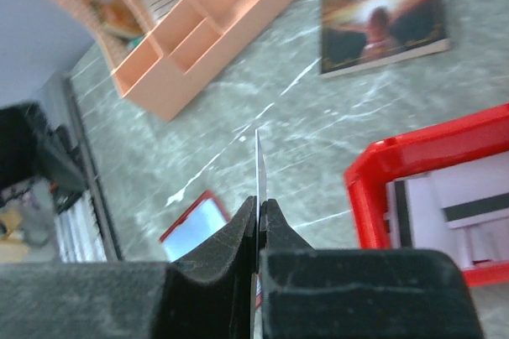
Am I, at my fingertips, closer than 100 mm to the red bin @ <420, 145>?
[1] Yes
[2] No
[2]
